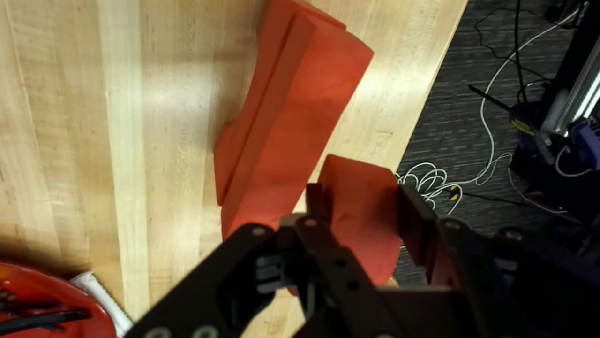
- which farther point [191, 82] vs point [413, 84]: point [413, 84]
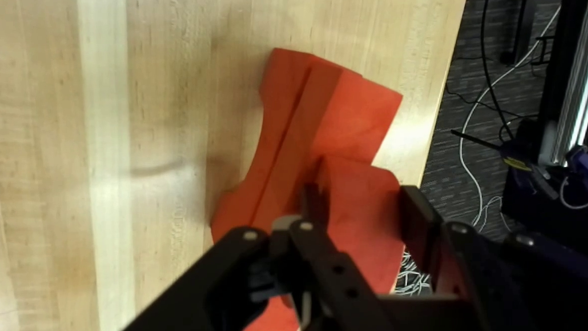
- which farther point [304, 243] vs point [203, 131]: point [203, 131]
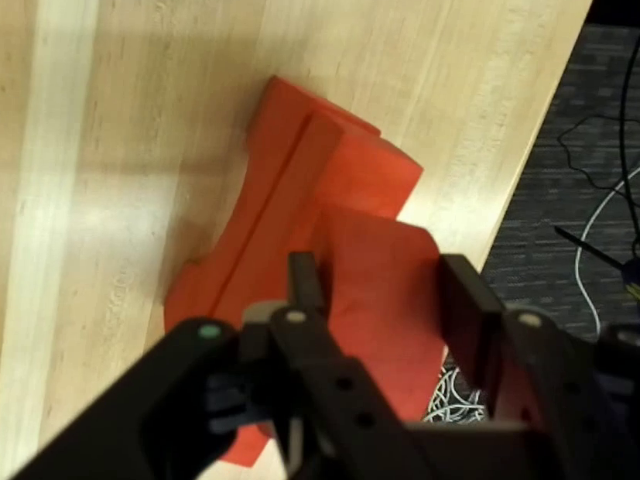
- which farther point [307, 303] vs point [93, 60]: point [93, 60]
